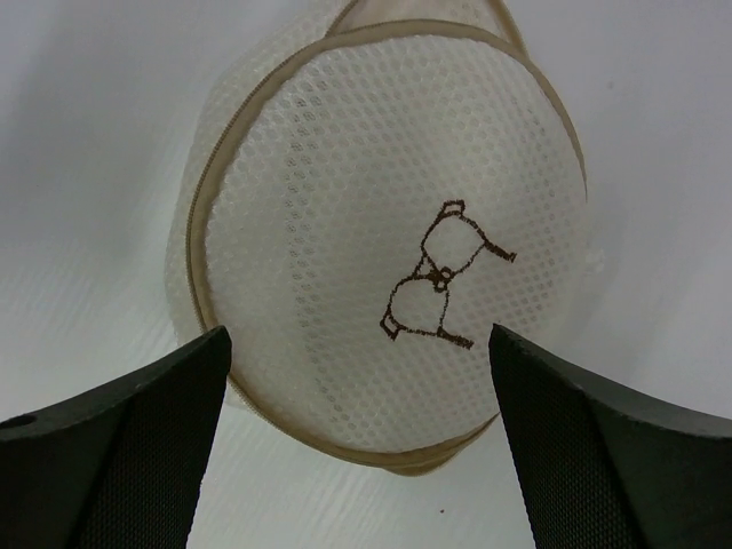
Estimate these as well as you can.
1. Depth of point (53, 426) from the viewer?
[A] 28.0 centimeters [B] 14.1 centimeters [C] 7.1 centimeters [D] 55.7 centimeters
C
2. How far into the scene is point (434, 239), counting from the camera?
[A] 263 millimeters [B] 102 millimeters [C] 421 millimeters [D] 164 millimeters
D
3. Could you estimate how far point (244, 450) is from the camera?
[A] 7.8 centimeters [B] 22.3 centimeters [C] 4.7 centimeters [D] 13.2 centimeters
B
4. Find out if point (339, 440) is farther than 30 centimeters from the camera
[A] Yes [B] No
B
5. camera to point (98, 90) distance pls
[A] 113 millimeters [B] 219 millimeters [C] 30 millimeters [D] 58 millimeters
B
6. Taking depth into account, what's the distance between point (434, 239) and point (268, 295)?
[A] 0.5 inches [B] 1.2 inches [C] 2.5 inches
C
